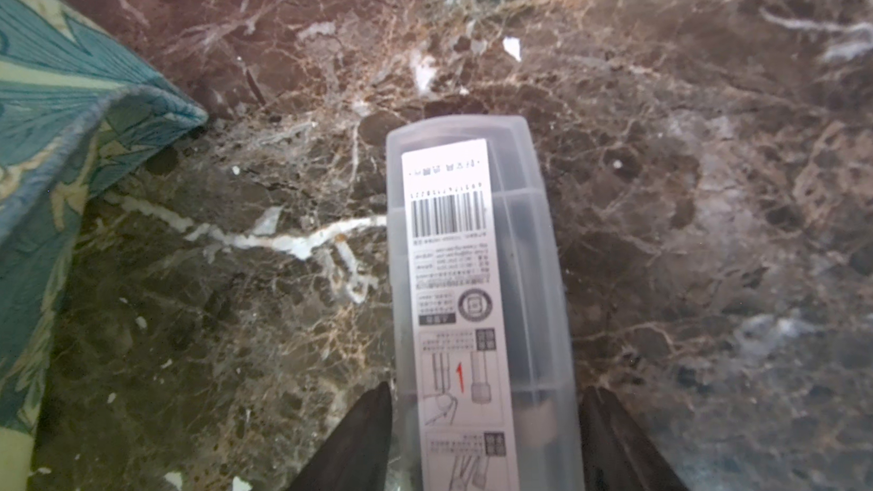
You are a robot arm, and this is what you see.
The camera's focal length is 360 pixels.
the white label @ (x=465, y=404) distance to camera: 9 centimeters.
